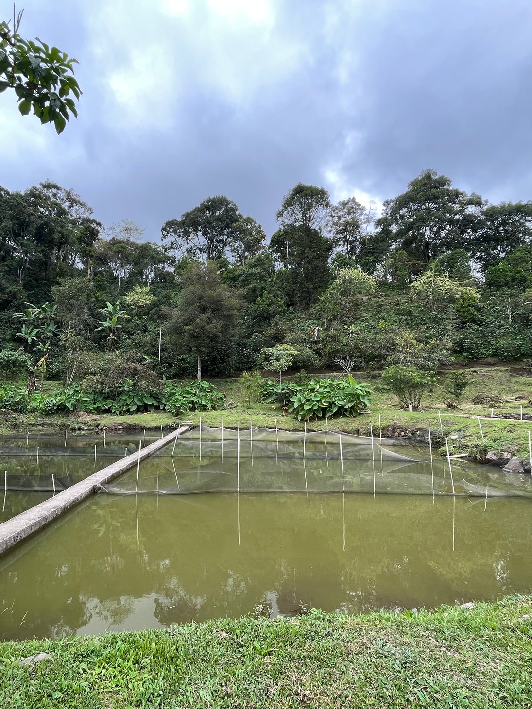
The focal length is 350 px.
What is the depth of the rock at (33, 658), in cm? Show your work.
Edges: (19, 664), (50, 654)
Actual size ≈ 17.0 cm
Size in the image = √((50 - 19)² + (664 - 654)²) = 33 px
Depth = focal length · actual size / size in the image = 350 · 17.0 / 33 = 180.3 cm
